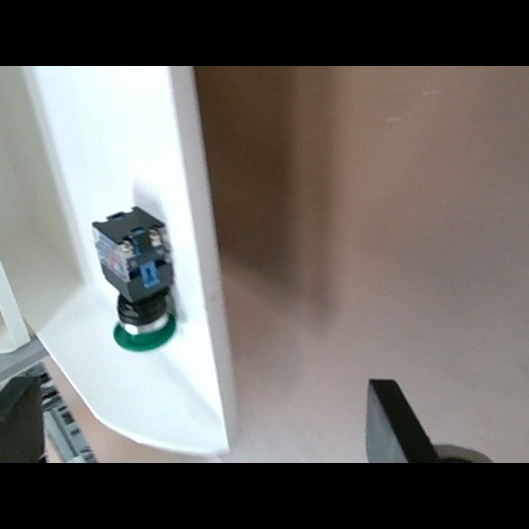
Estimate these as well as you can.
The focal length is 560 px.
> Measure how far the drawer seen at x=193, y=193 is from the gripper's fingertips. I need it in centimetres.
Estimated at 11 cm.
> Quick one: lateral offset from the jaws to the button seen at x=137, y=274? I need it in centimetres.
5 cm to the left, approximately.
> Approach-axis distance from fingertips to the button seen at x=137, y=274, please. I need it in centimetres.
About 18 cm.
